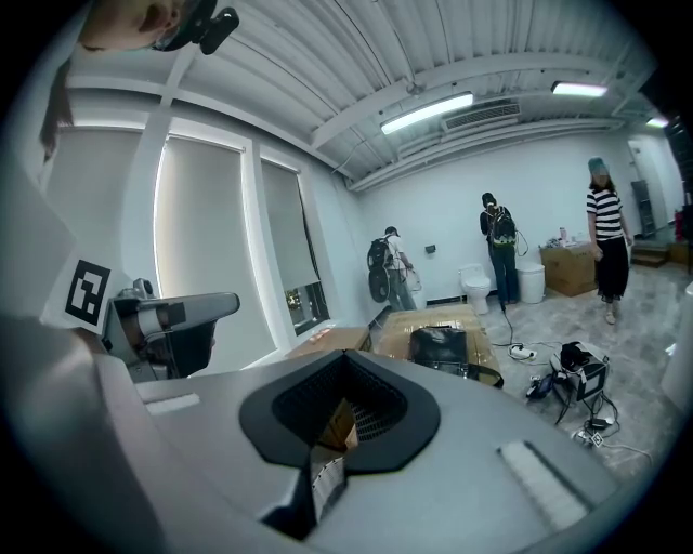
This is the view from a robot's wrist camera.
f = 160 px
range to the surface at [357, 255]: 8.4 feet
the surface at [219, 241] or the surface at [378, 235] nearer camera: the surface at [219, 241]
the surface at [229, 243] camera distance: 3.9 feet
